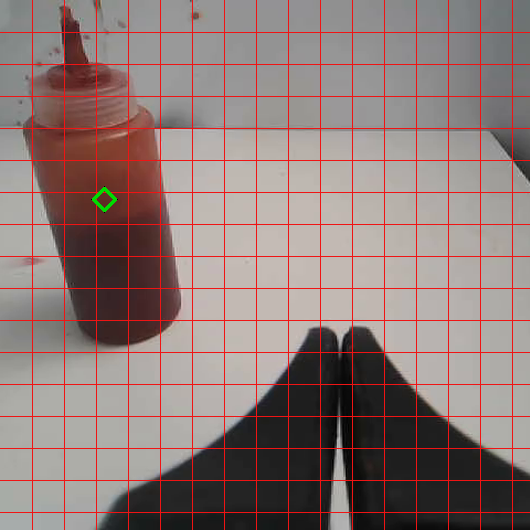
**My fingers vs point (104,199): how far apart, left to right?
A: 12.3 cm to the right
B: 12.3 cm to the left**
B

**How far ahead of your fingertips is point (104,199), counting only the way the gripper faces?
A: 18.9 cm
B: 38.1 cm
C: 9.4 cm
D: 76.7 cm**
A

